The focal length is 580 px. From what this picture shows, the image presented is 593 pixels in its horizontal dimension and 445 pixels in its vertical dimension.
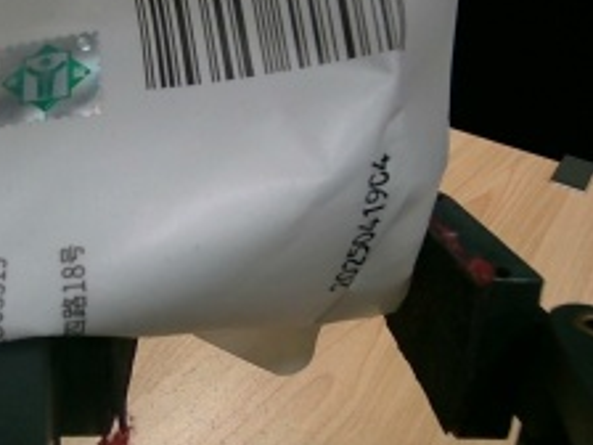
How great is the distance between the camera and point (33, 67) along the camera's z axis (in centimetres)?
5.7

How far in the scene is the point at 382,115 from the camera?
63mm

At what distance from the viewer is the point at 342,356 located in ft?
0.801

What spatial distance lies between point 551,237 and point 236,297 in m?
0.311

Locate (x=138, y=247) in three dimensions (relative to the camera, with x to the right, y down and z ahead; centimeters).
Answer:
(-1.6, 0.3, 5.7)

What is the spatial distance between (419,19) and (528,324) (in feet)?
0.124

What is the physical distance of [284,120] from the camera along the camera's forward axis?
0.061 meters

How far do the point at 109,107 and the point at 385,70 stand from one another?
0.029 meters

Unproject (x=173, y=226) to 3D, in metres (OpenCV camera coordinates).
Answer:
(-0.013, 0.000, 0.058)

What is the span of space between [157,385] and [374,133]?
180mm

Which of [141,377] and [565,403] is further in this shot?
[141,377]

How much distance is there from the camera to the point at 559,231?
0.345 m

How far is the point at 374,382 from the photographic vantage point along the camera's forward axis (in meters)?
0.236

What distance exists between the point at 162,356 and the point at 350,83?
0.190 m

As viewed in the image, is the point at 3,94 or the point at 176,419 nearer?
the point at 3,94

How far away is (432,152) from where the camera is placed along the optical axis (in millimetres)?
69

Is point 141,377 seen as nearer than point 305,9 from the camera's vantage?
No

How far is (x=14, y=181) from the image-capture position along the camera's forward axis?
0.184ft

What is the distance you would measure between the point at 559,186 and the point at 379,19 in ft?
1.180

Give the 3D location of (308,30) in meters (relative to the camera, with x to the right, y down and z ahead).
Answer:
(0.001, -0.020, 0.061)

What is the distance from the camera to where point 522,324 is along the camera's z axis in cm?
7.3
